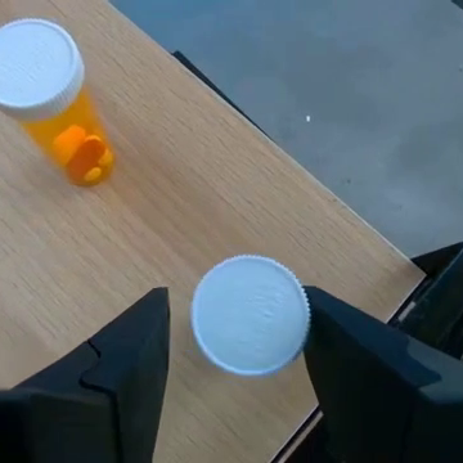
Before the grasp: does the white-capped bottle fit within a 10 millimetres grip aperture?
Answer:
no
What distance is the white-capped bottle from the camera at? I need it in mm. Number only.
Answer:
90
